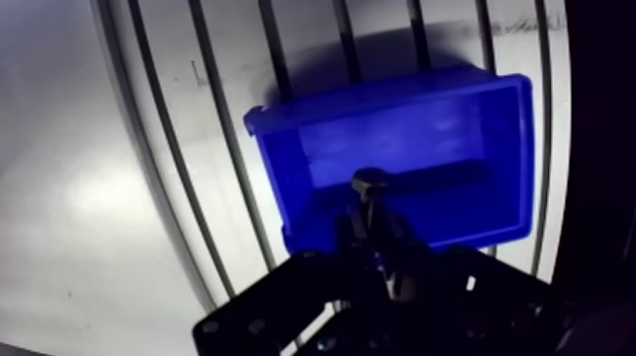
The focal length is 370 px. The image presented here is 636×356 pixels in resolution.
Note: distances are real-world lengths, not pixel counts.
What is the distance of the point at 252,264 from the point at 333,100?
177 mm

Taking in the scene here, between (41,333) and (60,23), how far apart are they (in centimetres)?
46.6

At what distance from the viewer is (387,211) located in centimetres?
16.5

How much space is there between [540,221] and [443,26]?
197mm

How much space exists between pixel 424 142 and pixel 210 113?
0.528 feet

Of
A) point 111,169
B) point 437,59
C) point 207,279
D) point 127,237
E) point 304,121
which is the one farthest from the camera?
point 207,279

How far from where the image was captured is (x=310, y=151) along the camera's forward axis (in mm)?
267

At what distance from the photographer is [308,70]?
24.5 centimetres

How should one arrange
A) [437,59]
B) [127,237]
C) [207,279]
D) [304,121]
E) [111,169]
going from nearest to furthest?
[304,121]
[437,59]
[111,169]
[127,237]
[207,279]

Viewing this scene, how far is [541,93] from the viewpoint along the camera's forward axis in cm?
22.9

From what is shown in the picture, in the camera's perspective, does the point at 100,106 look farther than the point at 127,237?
No

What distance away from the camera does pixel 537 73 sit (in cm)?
22.4

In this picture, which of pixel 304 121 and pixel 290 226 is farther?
pixel 290 226

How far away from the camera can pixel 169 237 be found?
12.18 inches

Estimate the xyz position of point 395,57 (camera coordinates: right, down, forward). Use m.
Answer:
(0.063, -0.086, 0.235)

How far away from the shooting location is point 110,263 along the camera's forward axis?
33.0 cm

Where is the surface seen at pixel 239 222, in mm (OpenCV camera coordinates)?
(-54, 35, 304)

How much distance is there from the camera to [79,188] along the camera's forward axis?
11.62 inches

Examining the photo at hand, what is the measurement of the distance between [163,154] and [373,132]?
169 millimetres

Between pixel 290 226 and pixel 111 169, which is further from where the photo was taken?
pixel 111 169

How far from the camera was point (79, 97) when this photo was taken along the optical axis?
0.257 metres

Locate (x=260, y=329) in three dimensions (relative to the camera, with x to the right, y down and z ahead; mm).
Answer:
(-12, 42, 97)

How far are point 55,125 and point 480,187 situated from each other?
0.359m
